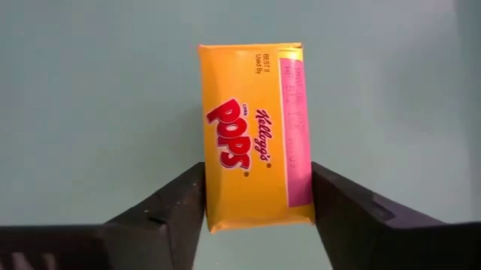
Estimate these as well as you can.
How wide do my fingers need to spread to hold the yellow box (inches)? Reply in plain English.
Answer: Width-wise, the yellow box comes in at 1.5 inches.
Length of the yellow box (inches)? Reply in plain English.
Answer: At its longest, the yellow box measures roughly 2.6 inches.
